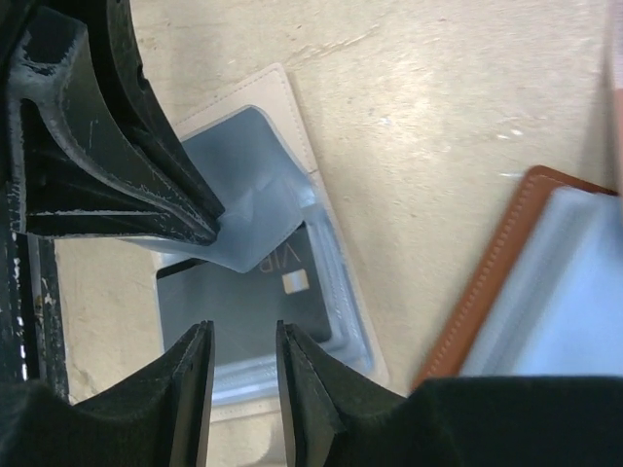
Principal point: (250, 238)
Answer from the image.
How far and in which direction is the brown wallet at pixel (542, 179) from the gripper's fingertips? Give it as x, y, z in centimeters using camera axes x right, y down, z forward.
11.1, -5.8, 0.9

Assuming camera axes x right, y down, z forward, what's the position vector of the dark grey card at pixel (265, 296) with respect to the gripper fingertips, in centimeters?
0.9, -1.0, 4.2

